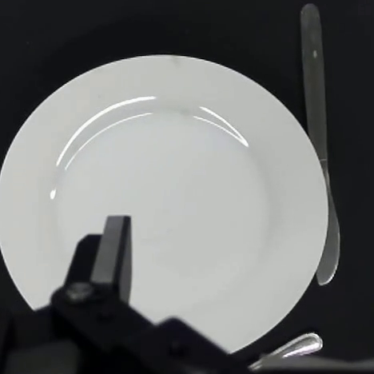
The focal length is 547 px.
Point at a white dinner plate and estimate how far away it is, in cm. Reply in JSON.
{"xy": [179, 179], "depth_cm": 41.1}
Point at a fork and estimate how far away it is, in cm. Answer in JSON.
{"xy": [301, 345], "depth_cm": 45.8}
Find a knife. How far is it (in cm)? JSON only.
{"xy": [317, 115], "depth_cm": 40.2}
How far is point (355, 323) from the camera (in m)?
0.45
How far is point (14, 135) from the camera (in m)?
0.41
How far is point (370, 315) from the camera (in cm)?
45.1
